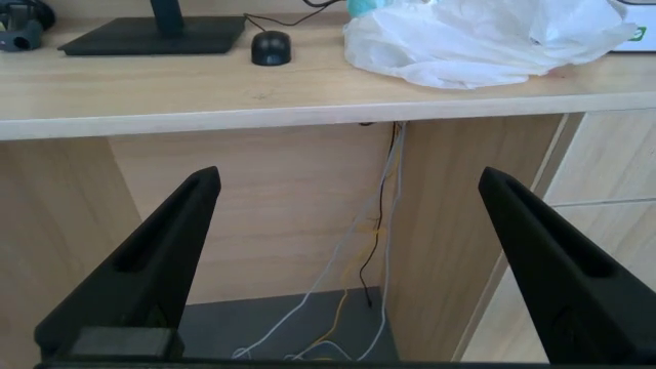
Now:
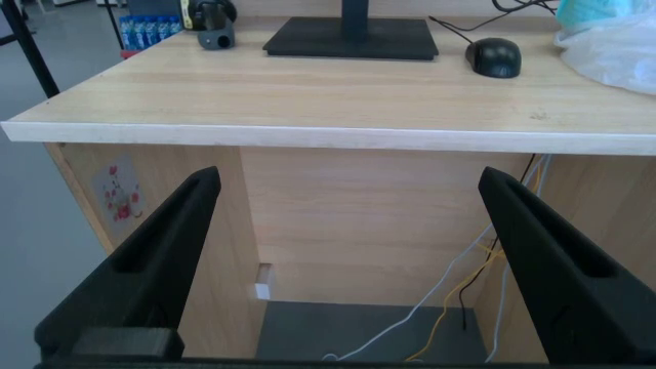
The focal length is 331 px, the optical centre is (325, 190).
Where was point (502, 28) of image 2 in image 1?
[320, 22]
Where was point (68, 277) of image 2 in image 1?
out of view
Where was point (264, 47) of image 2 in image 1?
[61, 47]
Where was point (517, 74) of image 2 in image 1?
[286, 62]
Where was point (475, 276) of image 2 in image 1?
[370, 256]
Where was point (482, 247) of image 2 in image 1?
[367, 228]
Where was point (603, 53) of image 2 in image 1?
[351, 41]
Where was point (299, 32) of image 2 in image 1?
[111, 32]
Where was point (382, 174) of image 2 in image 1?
[259, 166]
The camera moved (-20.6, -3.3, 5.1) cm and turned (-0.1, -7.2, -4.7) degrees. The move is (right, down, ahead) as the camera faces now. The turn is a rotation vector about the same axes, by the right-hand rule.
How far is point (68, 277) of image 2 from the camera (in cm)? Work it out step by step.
Match in image 1: out of view, so can't triangulate
Estimated depth: about 125.0 cm
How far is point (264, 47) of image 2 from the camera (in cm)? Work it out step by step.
Match in image 1: (61, 47)
Lens distortion: small
Without the rotation = (61, 47) rotated by (0.1, 7.2, 4.7) degrees = (134, 40)
Disparity in x = 134 - 264 = -130 px
Pixels from centre = 134 - 325 = -191 px
Depth = (focal length * move right - pixels from centre * move ahead) / disparity = (331 * (-20.6) - (-191) * 5.1) / (-130) = (-6818.6 - (-974.1)) / (-130) = -5844.5 / (-130) = 45.0 cm
